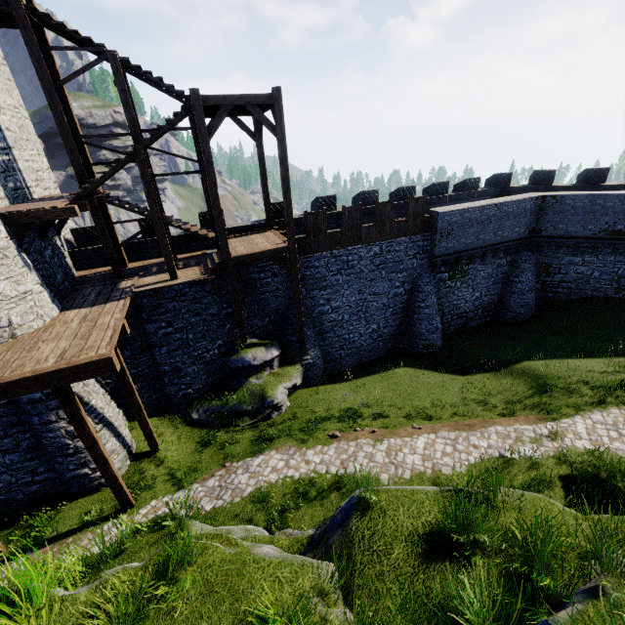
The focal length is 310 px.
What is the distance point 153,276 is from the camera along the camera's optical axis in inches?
552

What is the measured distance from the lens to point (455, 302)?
21.7 meters

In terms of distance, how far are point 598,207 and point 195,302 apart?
23902 mm

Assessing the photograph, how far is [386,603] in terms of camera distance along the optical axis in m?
4.21

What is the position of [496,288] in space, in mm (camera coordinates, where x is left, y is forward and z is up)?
(-13318, 22609, 1731)

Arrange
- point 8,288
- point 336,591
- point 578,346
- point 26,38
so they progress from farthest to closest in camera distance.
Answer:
point 578,346 > point 26,38 > point 8,288 > point 336,591

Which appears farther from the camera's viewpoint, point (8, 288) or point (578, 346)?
point (578, 346)

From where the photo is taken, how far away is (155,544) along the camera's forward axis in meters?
6.25

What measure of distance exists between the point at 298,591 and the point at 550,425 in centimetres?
1244

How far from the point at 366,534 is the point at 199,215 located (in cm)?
1637

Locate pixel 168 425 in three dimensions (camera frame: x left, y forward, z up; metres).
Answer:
(6.44, 13.98, -5.04)

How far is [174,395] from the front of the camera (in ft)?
47.3

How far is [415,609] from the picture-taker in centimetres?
427

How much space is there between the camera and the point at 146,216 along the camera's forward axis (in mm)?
13547

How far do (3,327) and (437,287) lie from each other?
20.8 meters

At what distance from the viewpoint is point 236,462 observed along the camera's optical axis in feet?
40.3

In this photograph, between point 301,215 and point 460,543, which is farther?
point 301,215

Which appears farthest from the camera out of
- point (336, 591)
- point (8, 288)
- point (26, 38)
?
point (26, 38)

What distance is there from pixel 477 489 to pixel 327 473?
20.2 feet

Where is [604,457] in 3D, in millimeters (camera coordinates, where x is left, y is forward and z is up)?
(-10079, 10805, -5014)

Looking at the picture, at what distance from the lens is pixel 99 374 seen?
27.2ft

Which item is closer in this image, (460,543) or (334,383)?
(460,543)

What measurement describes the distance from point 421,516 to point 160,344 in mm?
12109
